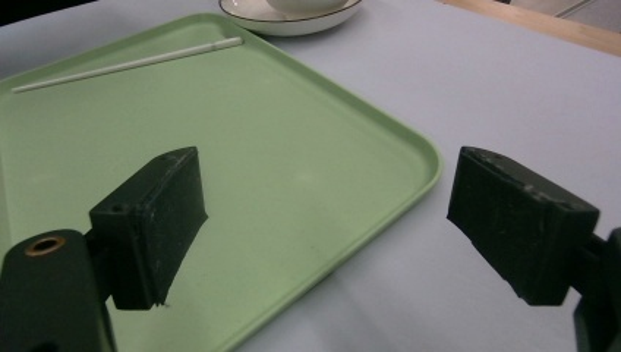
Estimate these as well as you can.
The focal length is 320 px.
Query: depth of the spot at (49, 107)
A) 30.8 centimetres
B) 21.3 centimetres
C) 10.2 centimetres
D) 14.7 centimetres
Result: A
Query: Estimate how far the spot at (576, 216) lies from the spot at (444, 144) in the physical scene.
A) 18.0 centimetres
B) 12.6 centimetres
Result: A
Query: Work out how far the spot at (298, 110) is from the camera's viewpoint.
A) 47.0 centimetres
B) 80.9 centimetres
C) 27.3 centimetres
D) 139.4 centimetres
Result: C
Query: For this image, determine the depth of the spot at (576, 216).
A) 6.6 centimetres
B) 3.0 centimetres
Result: A
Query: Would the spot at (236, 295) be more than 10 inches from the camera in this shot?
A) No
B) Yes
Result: A
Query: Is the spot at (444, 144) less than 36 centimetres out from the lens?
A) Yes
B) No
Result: A
